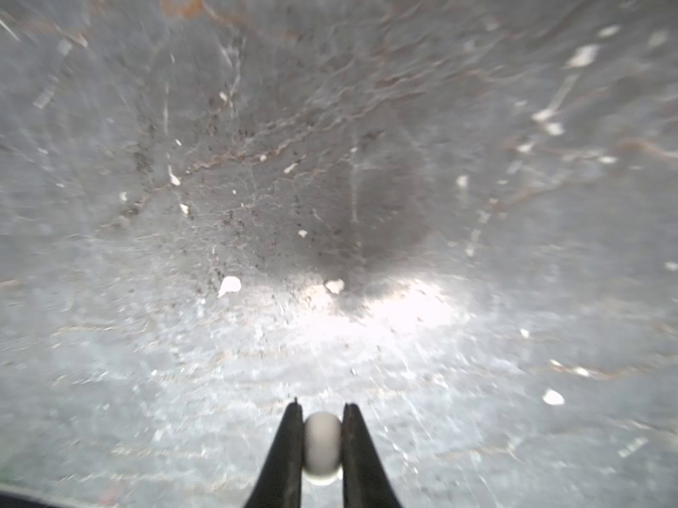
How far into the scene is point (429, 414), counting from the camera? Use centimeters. 14.9
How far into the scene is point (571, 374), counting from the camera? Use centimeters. 13.4
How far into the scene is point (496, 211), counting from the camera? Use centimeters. 11.4
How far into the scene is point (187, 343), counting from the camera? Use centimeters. 15.1
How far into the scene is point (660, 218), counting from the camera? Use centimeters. 11.0
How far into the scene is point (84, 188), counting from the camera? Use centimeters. 12.8
